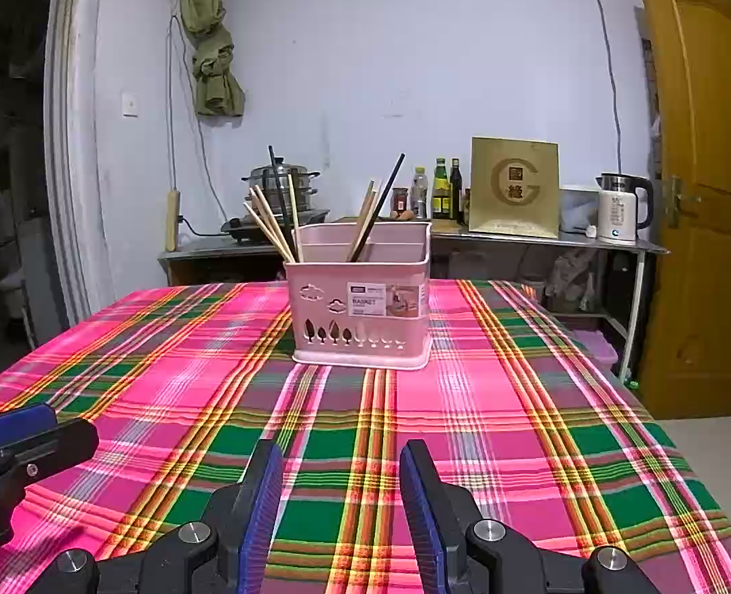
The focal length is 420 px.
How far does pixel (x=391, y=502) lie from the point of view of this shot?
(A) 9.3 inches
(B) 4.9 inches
A
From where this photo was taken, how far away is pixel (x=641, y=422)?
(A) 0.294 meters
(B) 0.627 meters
A
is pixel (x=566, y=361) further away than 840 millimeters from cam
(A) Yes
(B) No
B
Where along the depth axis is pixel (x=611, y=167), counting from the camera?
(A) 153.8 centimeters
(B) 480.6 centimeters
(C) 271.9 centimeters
A
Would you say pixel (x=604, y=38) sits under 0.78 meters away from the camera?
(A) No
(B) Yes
A
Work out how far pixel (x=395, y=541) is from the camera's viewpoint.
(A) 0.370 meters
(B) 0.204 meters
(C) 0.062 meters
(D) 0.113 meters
B
